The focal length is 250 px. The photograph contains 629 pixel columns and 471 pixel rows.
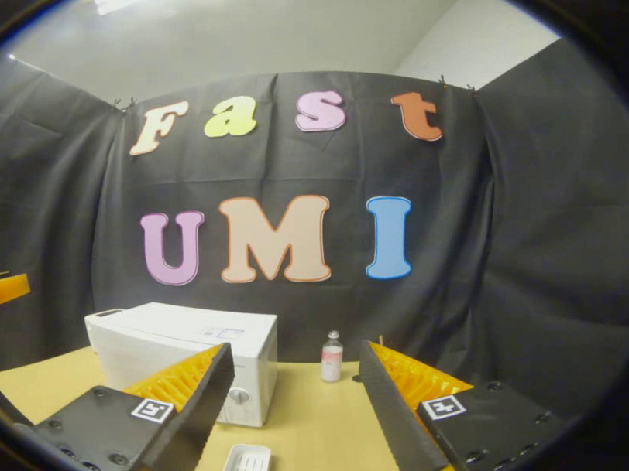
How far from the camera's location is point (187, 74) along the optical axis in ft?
3.18

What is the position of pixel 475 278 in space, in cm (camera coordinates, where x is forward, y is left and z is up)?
(77.2, -60.2, -17.1)

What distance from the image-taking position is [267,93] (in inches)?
33.85

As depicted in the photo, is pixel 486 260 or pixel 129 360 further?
pixel 486 260

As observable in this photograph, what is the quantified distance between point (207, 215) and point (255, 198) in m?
0.18

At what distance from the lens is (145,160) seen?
83.2 cm

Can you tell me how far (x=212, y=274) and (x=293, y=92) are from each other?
868mm

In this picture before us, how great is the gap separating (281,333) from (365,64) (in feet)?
4.84

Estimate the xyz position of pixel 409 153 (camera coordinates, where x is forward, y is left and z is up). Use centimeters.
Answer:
(81.0, -34.6, 33.7)

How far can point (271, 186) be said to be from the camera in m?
0.81

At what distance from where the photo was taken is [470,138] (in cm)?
78.8

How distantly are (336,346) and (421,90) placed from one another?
46.67 inches

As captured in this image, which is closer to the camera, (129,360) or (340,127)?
(129,360)

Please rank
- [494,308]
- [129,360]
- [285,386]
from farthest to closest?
1. [494,308]
2. [285,386]
3. [129,360]

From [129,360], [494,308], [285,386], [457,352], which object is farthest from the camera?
[457,352]

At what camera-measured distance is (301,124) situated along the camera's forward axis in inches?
33.07

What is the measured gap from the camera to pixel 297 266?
2.565 ft

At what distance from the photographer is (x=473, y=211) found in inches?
30.93

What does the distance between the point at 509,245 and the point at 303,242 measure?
2.408ft

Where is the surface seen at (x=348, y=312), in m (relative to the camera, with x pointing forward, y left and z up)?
(0.776, -0.116, -0.287)

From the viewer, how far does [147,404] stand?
0.06 meters

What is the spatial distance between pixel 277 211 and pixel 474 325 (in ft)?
2.90
